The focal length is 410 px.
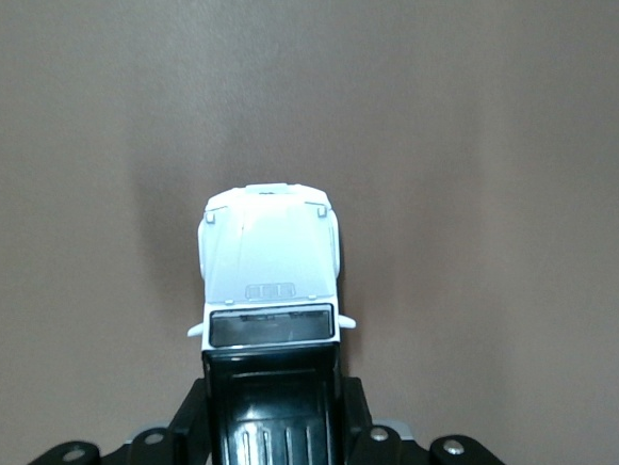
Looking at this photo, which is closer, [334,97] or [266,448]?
[266,448]

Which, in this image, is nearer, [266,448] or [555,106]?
[266,448]

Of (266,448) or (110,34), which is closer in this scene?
(266,448)

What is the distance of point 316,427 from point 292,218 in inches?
2.74

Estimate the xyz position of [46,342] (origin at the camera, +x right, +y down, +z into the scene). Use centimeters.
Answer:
(-11.2, 4.7, 17.2)

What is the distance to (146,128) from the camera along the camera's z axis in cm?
16.8

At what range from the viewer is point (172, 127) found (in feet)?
0.55

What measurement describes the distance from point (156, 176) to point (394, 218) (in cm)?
10.1

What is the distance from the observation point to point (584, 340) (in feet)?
0.60

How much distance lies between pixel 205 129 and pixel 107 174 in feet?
0.15

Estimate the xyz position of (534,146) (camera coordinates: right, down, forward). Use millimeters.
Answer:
(95, -36, 176)

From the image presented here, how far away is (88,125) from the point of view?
0.548ft

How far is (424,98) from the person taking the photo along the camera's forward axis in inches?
6.79

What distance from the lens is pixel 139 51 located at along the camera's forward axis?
0.545 feet

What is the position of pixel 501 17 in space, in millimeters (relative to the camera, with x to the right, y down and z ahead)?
(79, -88, 172)

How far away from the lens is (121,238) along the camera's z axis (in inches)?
6.72

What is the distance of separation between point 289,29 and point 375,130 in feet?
0.18

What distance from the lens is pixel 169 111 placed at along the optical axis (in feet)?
0.55

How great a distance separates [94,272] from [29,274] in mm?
27

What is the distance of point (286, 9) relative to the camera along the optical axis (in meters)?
0.17
